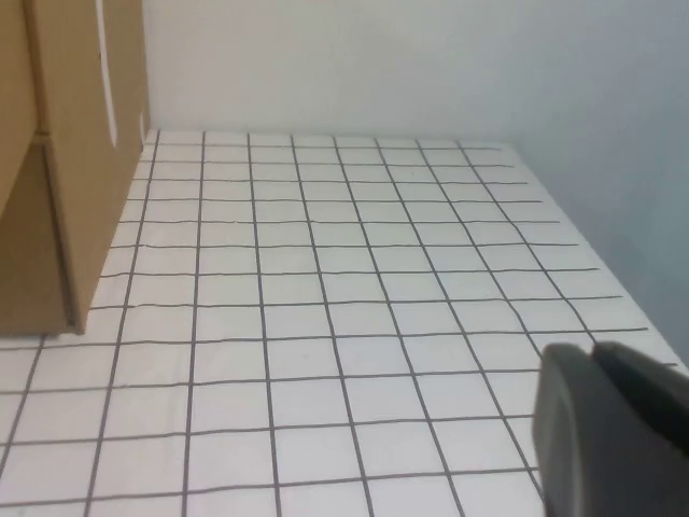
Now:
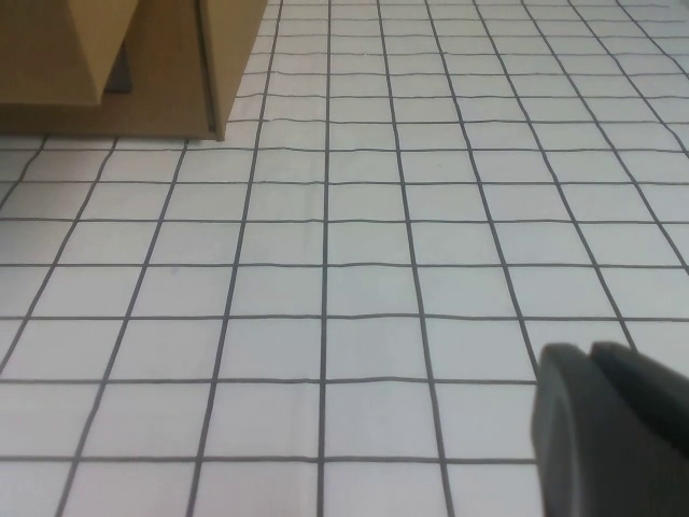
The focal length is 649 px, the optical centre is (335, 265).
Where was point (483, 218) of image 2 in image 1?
[345, 420]
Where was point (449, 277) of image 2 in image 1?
[310, 498]
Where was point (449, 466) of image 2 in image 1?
out of view
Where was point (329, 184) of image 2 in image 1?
[194, 385]
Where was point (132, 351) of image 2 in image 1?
out of view
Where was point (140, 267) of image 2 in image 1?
out of view
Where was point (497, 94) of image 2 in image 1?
[361, 269]
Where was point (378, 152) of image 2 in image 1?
[245, 342]
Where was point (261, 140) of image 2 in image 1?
[124, 332]
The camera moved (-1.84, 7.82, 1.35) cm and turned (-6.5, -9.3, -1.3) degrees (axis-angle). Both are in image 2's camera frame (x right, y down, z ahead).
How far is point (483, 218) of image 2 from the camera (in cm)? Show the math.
Match in image 1: (345, 420)
Lens distortion: small
Corrected for the turn = (345, 420) rotated by (6.5, 9.3, 1.3) degrees = (448, 347)
Parallax in y = 347 - 218 = 129 px
Pixels from centre = 347 - 265 = 82 px
Depth = (focal length * move down - pixels from centre * move ahead) / parallax = (649 * 7.82 - 82 * 1.35) / 129 = (5075.18 - 110.7) / 129 = 4964.48 / 129 = 38.5 cm
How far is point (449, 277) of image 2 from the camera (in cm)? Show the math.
Match in image 1: (310, 498)
Lens distortion: small
Corrected for the turn = (310, 498) rotated by (6.5, 9.3, 1.3) degrees = (411, 419)
Parallax in y = 419 - 277 = 142 px
Pixels from centre = 419 - 265 = 154 px
Depth = (focal length * move down - pixels from centre * move ahead) / parallax = (649 * 7.82 - 154 * 1.35) / 142 = (5075.18 - 207.9) / 142 = 4867.28 / 142 = 34.3 cm
